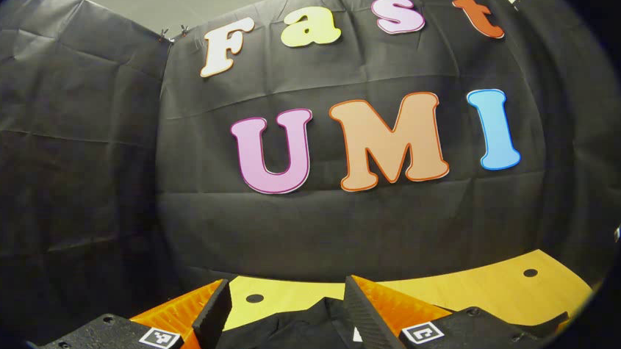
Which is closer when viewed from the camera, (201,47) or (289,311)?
(289,311)

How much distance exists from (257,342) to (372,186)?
54.2 cm

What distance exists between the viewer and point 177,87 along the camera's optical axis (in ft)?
2.913

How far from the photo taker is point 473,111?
22.65 inches

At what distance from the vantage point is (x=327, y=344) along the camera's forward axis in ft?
1.152

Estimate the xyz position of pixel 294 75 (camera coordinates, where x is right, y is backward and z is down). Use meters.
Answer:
(-0.048, -0.729, -0.385)

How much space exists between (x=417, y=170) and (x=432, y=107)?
21.9 centimetres

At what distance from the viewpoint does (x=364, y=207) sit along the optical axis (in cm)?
66.1

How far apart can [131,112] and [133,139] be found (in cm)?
13.1

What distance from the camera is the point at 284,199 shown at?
721 mm

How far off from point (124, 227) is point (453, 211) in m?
1.118

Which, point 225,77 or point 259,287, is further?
point 225,77

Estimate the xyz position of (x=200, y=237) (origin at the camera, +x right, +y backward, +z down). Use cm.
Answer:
(-41.8, -79.3, 28.2)

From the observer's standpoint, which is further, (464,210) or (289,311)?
(464,210)

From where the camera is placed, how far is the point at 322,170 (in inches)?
27.29

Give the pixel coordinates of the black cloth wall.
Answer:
(56, 159)

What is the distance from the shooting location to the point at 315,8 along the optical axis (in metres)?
0.710

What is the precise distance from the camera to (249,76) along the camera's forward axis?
78.2cm
